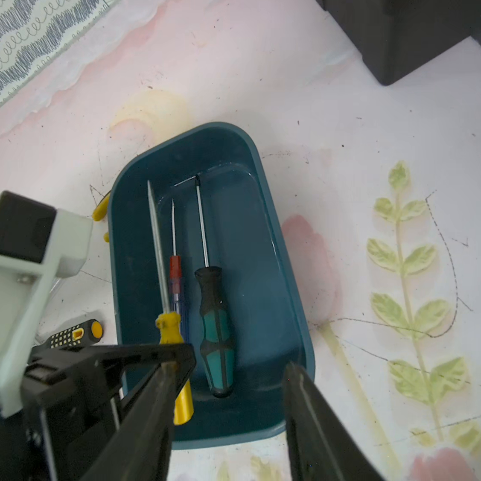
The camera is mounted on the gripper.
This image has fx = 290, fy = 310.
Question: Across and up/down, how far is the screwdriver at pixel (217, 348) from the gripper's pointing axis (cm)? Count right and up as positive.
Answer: (-0.9, -12.2)

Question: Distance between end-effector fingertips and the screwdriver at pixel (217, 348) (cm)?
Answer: 17.1

